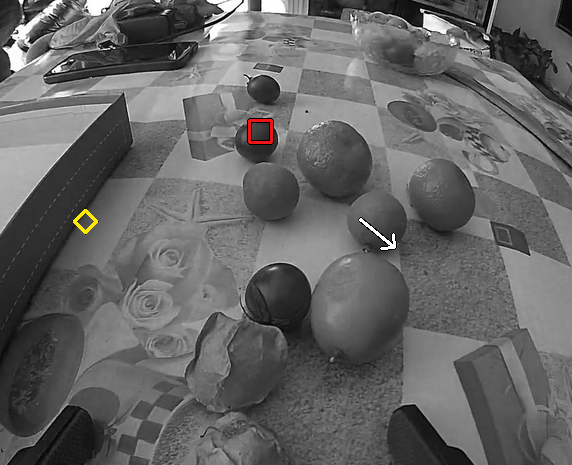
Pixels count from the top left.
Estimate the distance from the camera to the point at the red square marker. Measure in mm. 189 millimetres
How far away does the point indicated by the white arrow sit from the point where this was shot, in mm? 163 millimetres
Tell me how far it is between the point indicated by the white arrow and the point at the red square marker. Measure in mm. 90 millimetres
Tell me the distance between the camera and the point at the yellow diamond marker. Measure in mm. 159 millimetres
